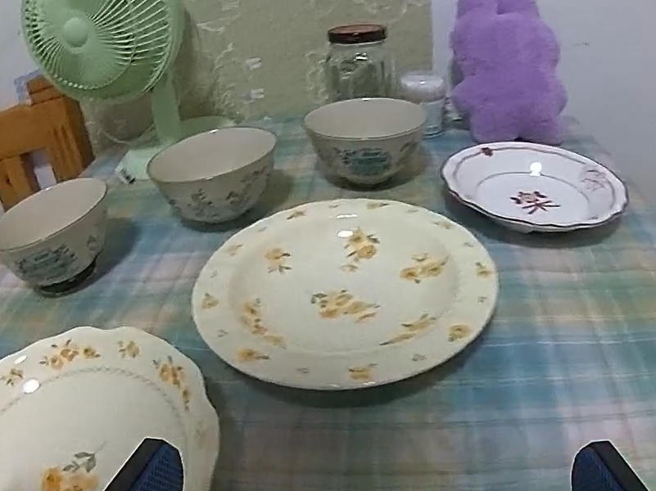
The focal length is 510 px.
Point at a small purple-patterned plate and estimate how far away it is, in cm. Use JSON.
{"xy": [523, 186], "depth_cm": 49.3}
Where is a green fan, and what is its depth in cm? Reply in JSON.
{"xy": [104, 5], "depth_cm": 39.2}
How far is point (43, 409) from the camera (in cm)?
28.2
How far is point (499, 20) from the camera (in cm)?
55.1
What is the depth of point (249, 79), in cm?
67.4
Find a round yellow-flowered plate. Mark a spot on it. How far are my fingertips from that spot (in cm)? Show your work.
Where the fingertips would meet: pixel (380, 444), depth ≈ 12.9 cm
Round yellow-flowered plate: pixel (337, 293), depth ≈ 37.2 cm
Ahead = object depth − fingertip depth = 37.2 − 12.9 = 24.3 cm
Right of the fingertips ≈ -3.0 cm
Down from the fingertips ≈ -4.5 cm
Distance = √(ahead² + right² + down²) = √(24.3² + (-3.0)² + (-4.5)²) = 24.9 cm
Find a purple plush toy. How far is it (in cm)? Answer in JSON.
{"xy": [509, 93], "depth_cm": 55.6}
